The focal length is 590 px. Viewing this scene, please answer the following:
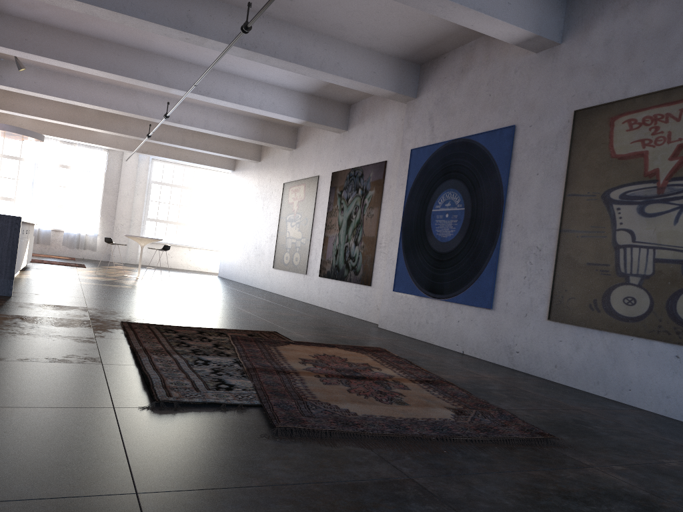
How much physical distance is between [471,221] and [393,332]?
7.16 ft

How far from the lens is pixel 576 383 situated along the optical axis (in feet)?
18.1

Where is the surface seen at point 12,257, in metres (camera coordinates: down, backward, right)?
(-0.13, -7.05, -4.23)

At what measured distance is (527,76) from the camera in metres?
6.63

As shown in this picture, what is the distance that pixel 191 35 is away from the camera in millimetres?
7347

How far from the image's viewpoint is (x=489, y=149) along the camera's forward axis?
706cm

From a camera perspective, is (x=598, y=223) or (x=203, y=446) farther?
(x=598, y=223)

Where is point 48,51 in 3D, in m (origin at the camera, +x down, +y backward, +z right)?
(-3.36, -9.10, -4.91)

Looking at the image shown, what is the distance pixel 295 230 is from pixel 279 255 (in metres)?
1.07

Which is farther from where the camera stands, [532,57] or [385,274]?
[385,274]

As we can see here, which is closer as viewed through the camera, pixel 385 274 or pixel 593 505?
pixel 593 505

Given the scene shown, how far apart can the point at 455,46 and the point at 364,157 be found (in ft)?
10.3

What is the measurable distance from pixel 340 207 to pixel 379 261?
2.09 m

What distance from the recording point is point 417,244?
8.27 m

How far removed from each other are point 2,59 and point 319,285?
7.44m

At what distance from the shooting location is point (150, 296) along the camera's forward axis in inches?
368

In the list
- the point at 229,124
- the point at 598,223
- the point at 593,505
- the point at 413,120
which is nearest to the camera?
the point at 593,505

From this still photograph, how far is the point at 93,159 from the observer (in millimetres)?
19741

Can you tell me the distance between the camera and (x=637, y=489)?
9.08ft

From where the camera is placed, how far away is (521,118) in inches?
261

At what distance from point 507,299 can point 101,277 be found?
9.11 meters

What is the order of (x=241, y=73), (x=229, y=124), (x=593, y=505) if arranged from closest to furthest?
(x=593, y=505), (x=241, y=73), (x=229, y=124)

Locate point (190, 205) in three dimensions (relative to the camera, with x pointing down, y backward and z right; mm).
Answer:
(-2306, -21522, -6424)
